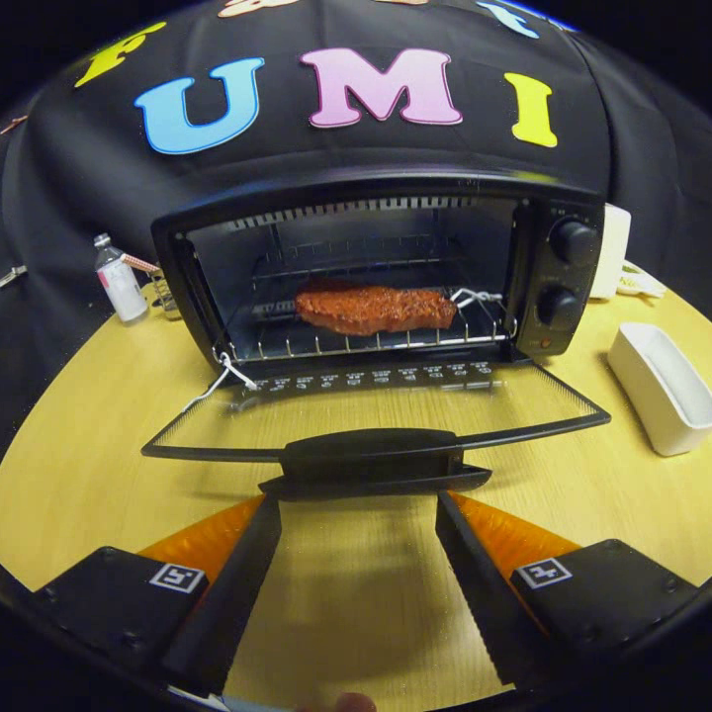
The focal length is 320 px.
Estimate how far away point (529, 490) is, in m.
0.179
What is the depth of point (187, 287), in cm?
21.5
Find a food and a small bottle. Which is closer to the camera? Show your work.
Food: at (350, 308), depth ≈ 24.8 cm
Small bottle: at (118, 278), depth ≈ 43.0 cm
Compare the depths: 24.8 < 43.0
Answer: food
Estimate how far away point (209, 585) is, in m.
0.067
